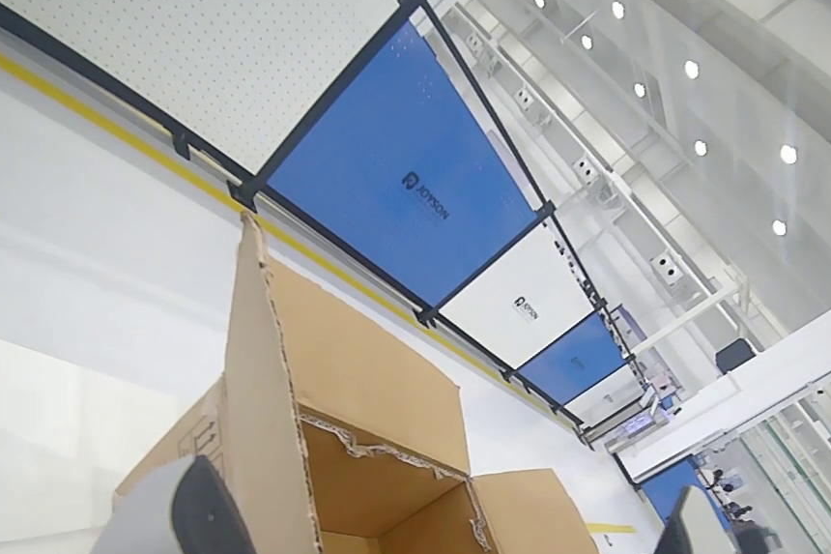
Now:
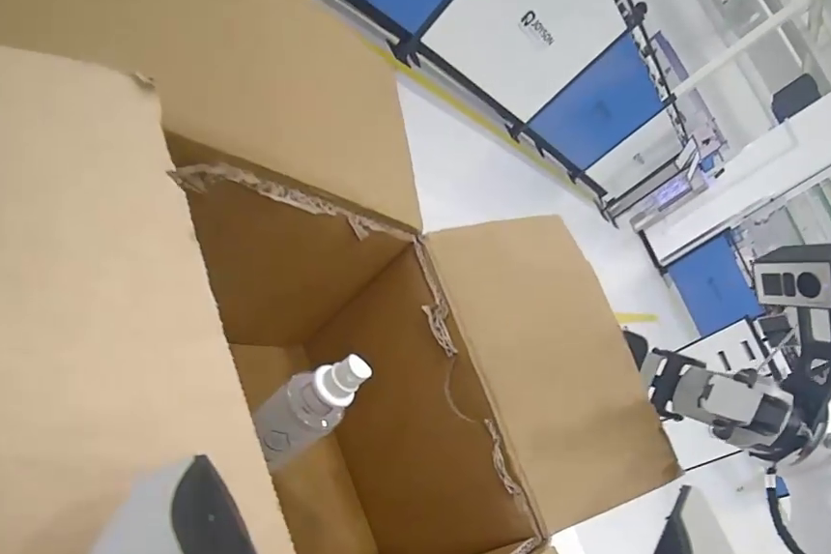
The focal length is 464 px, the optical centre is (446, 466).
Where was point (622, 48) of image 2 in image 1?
[591, 322]
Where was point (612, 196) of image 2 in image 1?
[587, 425]
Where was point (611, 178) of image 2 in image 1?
[586, 411]
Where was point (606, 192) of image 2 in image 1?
[582, 422]
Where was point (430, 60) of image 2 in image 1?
[444, 324]
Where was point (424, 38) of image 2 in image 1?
[441, 310]
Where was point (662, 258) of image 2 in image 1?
[634, 477]
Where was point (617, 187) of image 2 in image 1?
[592, 418]
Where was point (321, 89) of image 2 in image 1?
[424, 402]
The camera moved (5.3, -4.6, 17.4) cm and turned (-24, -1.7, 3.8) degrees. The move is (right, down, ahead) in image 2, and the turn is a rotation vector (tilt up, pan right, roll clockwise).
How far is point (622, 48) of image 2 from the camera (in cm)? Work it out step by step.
Match in image 1: (591, 322)
Lens distortion: too large to triangulate
Depth by eye ≈ 284.5 cm
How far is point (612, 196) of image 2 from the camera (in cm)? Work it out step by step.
Match in image 1: (587, 425)
Lens distortion: small
With the camera's turn undone = (587, 425) rotated by (24, 1.7, -3.8) degrees = (613, 195)
Disparity in x = 613 − 612 = 1 px, too small to triangulate
Depth by eye ≈ 472.3 cm
